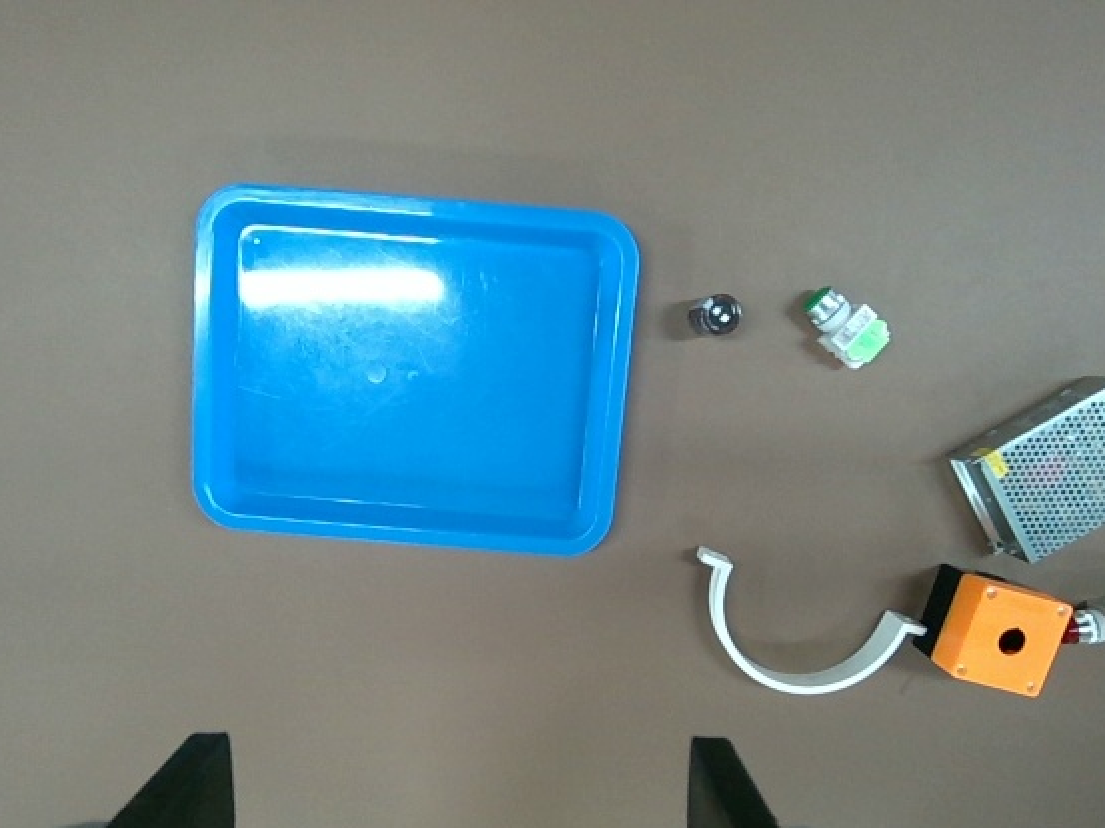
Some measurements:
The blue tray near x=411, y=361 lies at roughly 62 centimeters from the camera.
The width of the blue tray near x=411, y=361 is 33 centimeters.
